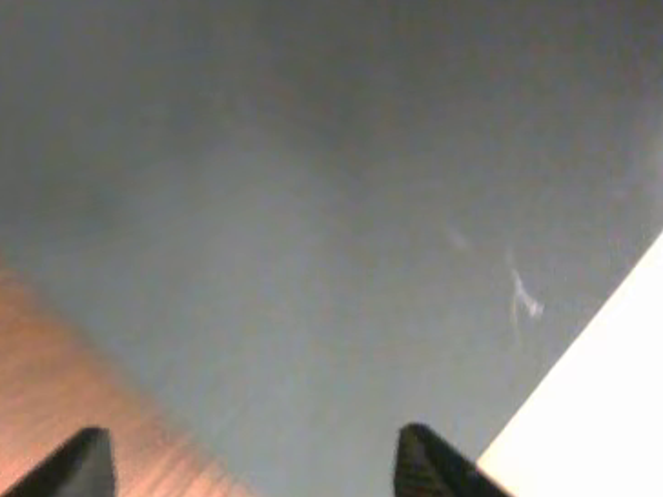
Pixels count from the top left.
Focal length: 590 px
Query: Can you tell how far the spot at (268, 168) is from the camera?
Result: around 14.4 cm
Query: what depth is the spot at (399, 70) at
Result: around 15.5 cm
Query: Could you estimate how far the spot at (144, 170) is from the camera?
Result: around 13.4 cm
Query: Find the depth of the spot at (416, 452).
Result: around 8.7 cm
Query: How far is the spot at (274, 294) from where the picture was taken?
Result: around 14.5 cm
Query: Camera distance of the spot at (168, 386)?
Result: around 13.7 cm
